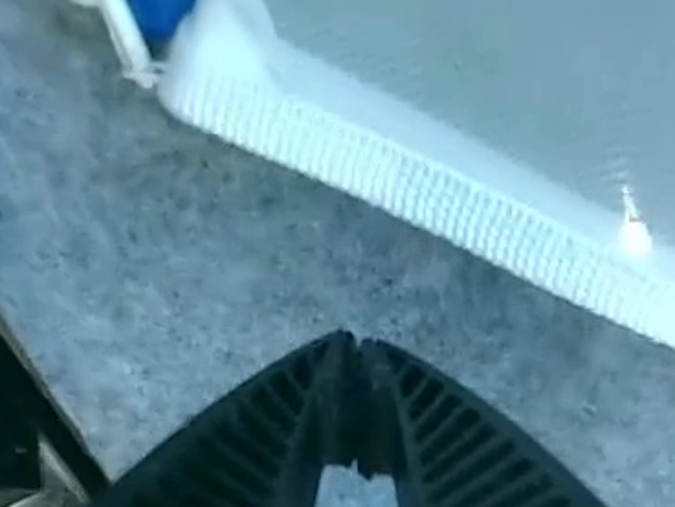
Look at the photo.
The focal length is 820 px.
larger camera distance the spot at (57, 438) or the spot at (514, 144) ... The spot at (57, 438)
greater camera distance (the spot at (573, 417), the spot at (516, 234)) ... The spot at (573, 417)
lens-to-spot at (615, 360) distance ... 15.6 cm
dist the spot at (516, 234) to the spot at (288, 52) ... 5.0 cm
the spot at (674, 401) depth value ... 15.8 cm
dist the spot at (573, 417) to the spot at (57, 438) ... 10.1 cm
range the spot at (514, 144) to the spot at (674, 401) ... 6.1 cm
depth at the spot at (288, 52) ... 14.2 cm
